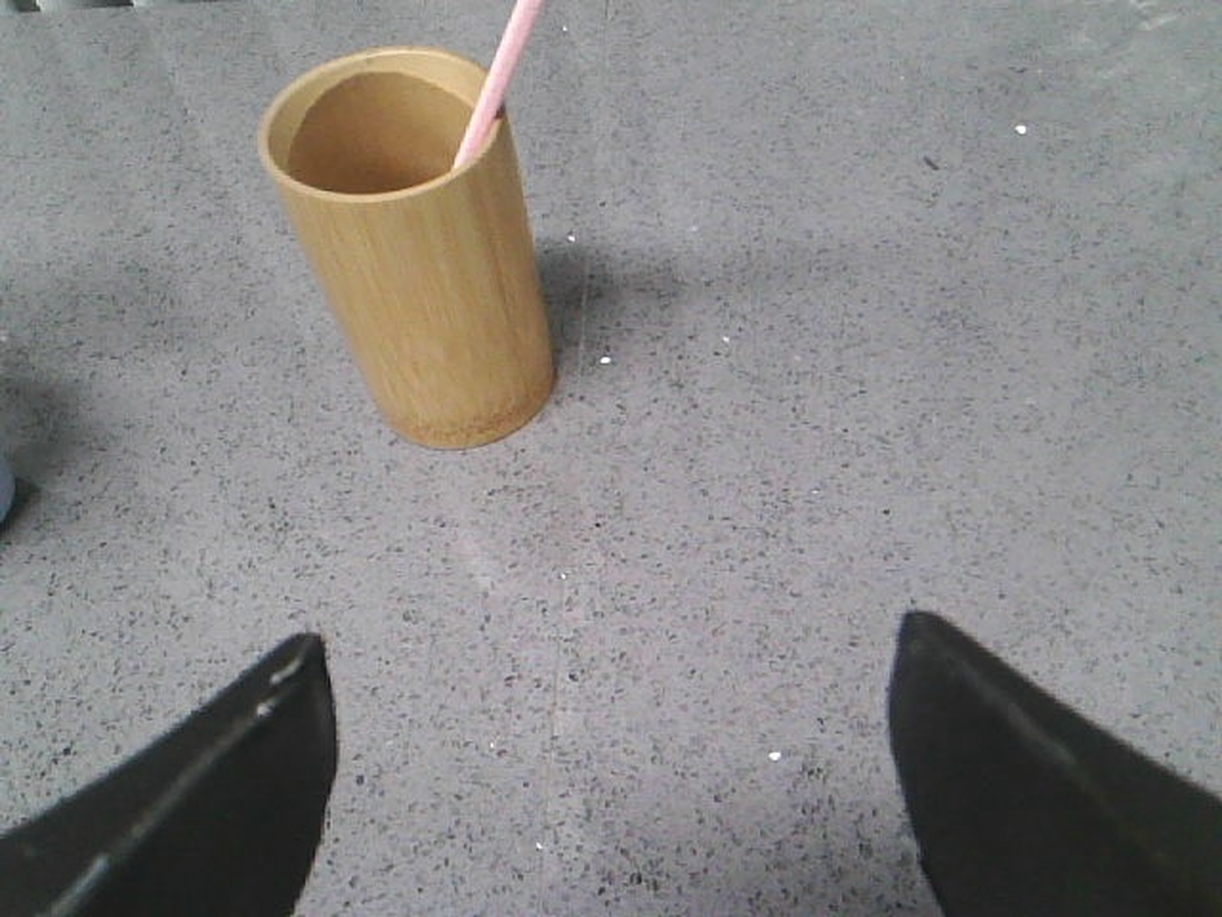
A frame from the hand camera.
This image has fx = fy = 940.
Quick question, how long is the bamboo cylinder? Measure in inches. It's about 5.7 inches long.
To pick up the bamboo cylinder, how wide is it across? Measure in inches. Just about 2.9 inches.
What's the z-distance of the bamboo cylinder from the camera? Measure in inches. Around 11.7 inches.
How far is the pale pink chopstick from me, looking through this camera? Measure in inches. The pale pink chopstick sits about 11.2 inches away.
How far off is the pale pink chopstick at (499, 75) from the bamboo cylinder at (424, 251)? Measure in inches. Close to 2.3 inches.
